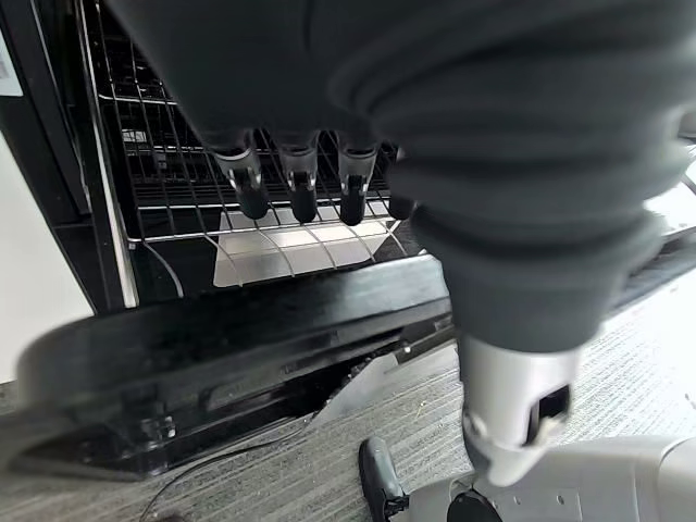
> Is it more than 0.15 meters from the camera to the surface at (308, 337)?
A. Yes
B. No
B.
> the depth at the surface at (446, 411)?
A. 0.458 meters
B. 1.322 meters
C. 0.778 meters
C.
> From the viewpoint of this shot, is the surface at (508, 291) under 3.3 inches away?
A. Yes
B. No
A.
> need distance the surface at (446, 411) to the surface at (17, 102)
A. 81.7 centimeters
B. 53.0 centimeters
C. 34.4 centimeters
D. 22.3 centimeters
A.
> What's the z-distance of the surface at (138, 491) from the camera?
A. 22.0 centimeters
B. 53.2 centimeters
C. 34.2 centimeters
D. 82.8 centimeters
B.
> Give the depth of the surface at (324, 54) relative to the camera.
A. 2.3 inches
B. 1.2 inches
A.
